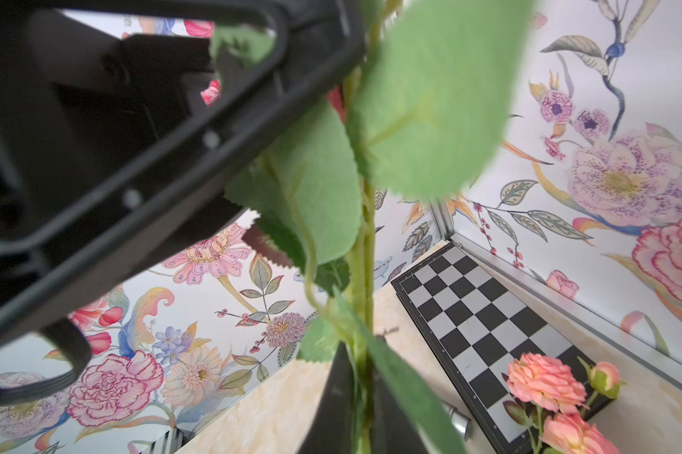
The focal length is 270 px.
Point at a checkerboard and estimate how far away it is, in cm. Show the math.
Location: (479, 327)
Edges: (451, 378), (519, 298)
Size in the image = sqrt((519 - 451)**2 + (378 - 298)**2) = 105 px
Real size ~ 16.3 cm
Depth = focal length * real size / size in the image = 270 * 16.3 / 105 = 41.9 cm
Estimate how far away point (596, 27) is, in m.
0.253
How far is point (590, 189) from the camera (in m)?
0.333
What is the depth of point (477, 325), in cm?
43.6
